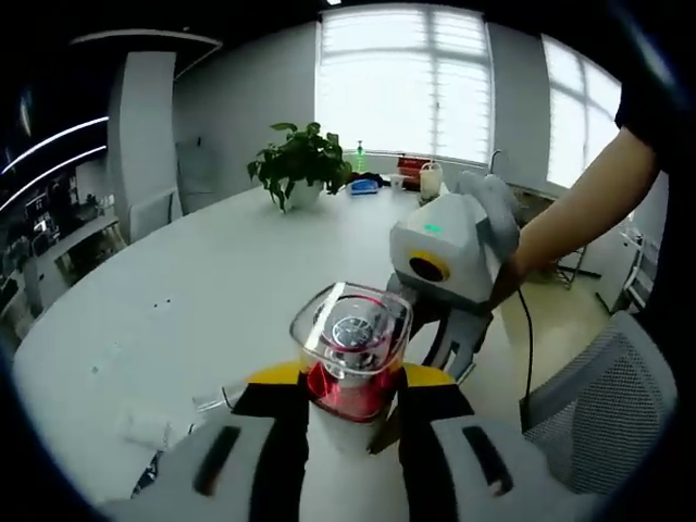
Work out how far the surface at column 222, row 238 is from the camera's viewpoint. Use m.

0.613 m

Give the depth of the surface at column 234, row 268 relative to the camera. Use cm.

46.2 cm

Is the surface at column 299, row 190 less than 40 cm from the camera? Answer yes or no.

No

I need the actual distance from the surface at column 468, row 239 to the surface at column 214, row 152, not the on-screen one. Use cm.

330.3 cm

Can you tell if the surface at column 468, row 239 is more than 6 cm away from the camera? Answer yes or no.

Yes

